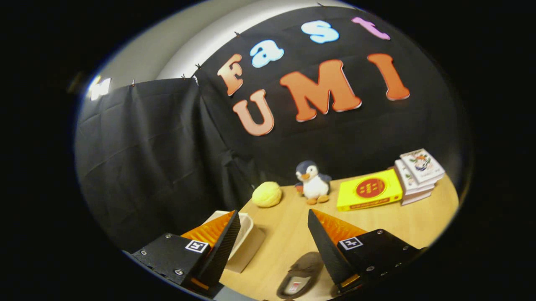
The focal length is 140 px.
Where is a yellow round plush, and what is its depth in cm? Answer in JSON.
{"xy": [266, 193], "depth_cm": 70.5}
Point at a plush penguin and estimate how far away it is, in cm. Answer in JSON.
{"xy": [315, 180], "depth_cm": 61.4}
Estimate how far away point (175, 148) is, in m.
0.82
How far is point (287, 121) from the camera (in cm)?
81.0
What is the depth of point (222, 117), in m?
1.08
